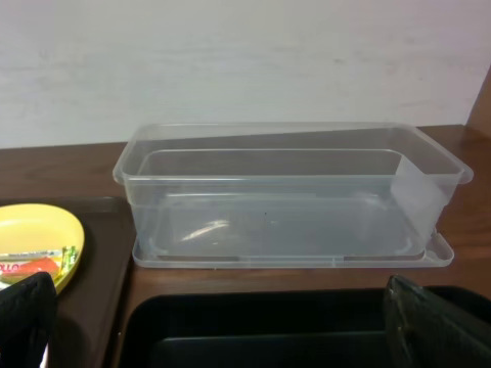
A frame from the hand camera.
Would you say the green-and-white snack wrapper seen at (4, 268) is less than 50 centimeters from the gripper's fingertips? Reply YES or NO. YES
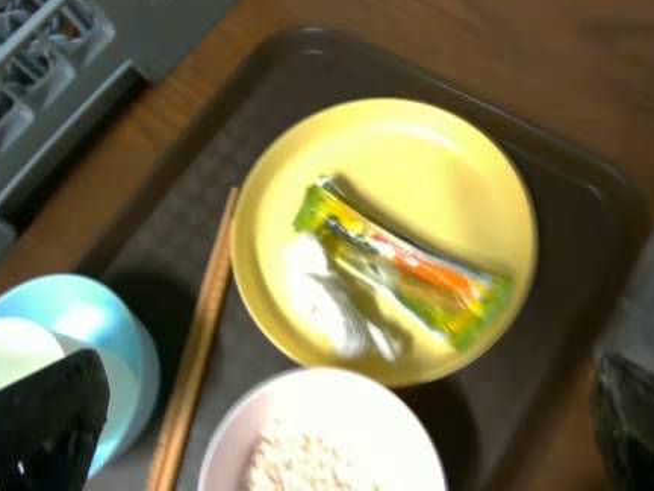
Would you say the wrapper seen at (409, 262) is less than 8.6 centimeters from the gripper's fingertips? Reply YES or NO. NO
